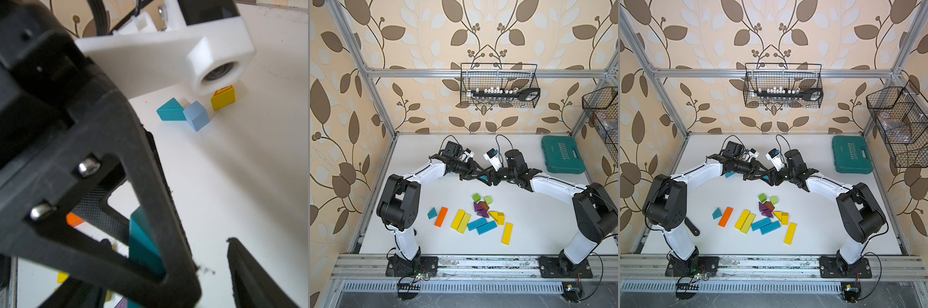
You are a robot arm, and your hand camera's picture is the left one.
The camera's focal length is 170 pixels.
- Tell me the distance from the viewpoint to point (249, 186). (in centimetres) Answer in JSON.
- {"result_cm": 21.5}
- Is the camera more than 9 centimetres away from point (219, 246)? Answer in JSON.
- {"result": true}
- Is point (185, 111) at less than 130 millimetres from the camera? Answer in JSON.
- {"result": false}
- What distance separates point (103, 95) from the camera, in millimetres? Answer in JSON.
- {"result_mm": 61}
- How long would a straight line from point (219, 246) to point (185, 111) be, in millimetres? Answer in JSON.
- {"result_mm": 188}
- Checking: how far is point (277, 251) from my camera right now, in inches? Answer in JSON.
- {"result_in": 6.9}
